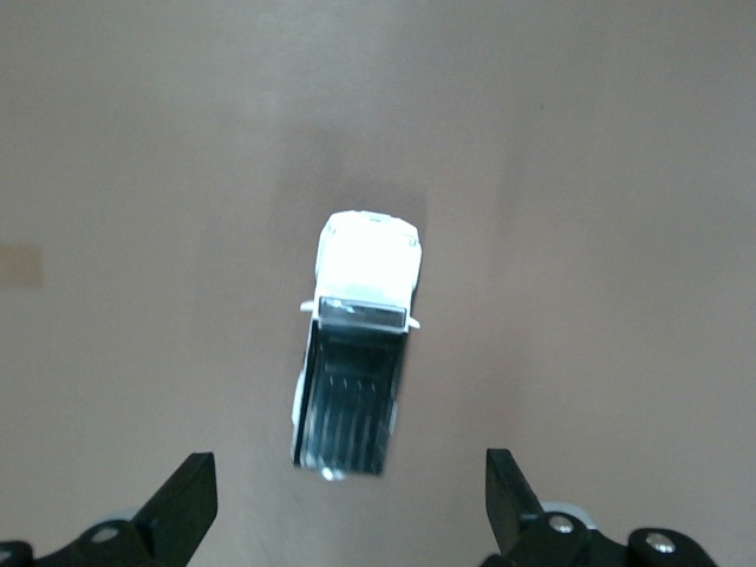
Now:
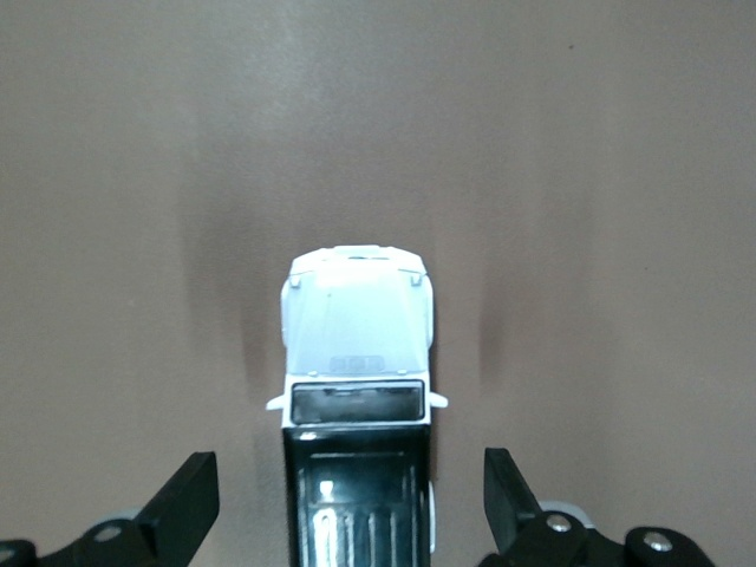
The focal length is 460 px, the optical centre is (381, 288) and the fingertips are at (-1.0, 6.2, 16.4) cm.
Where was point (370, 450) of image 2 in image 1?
[367, 341]
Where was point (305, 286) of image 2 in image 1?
[340, 231]
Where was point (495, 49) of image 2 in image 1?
[491, 98]
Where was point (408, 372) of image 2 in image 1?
[397, 302]
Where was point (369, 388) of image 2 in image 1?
[371, 307]
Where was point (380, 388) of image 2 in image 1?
[378, 308]
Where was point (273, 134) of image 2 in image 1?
[329, 126]
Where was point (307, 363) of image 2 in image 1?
[332, 284]
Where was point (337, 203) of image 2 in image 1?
[365, 182]
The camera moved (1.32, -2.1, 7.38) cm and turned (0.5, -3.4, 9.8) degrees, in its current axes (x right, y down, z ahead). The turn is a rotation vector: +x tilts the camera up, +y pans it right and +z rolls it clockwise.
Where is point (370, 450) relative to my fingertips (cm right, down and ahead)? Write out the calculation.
Same point in image 1: (367, 341)
Lens distortion: small
Corrected for the turn = (367, 341) rotated by (-0.5, 3.4, -9.8) degrees = (404, 344)
Shift in y = 344 - 450 = -106 px
Pixels from centre = 344 - 288 = 56 px
Depth = (focal length · move down - pixels from centre · move ahead) / shift = (460 · (-2.1) - 56 · 7.38) / (-106) = (-966 - 413.28) / (-106) = -1379.28 / (-106) = 13.0 cm
Right of the camera = (x - centre x) · depth / focal length = (370 - 381) · 13.0 / 460 = -0.3 cm
Down from the camera = (y - centre y) · depth / focal length = (450 - 288) · 13.0 / 460 = 4.6 cm
From the fingertips = (right, down, depth) - fingertips = (-0.3, 4.6, 13.0) - (-1.0, 6.2, 16.4) = (0.7, -1.6, -3.4) cm
Between the fingers? no
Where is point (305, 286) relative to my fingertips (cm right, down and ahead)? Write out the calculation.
Same point in image 1: (340, 231)
Lens distortion: small
Corrected for the turn = (340, 231) rotated by (-0.5, 3.4, -9.8) degrees = (359, 241)
Shift in x = 359 - 305 = 54 px
Pixels from centre = 359 - 381 = -22 px
Depth = (focal length · move right - pixels from centre · move ahead) / shift = (460 · 1.32 - (-22) · 7.38) / 54 = (607.2 - (-162.36)) / 54 = 769.56 / 54 = 14.3 cm
Right of the camera = (x - centre x) · depth / focal length = (305 - 381) · 14.3 / 460 = -2.4 cm
Down from the camera = (y - centre y) · depth / focal length = (286 - 288) · 14.3 / 460 = -0.1 cm
From the fingertips = (right, down, depth) - fingertips = (-2.4, -0.1, 14.3) - (-1.0, 6.2, 16.4) = (-1.4, -6.3, -2.1) cm
Between the fingers? no
